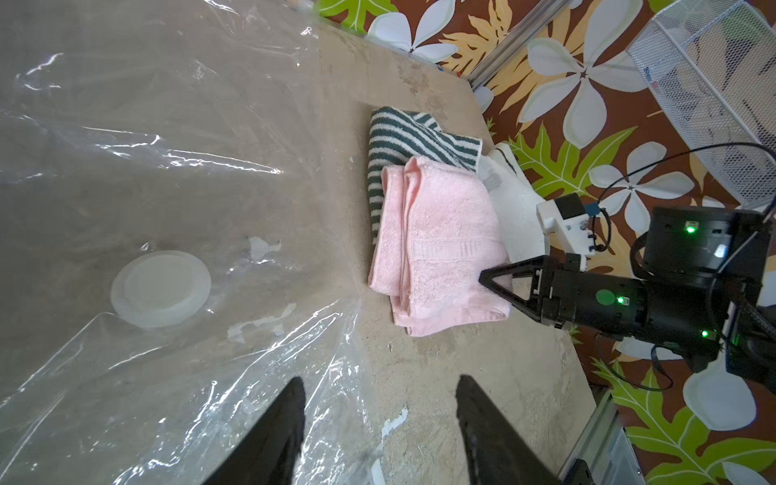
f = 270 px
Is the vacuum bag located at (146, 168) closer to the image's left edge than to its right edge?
yes
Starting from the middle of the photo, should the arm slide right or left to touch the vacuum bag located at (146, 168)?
left
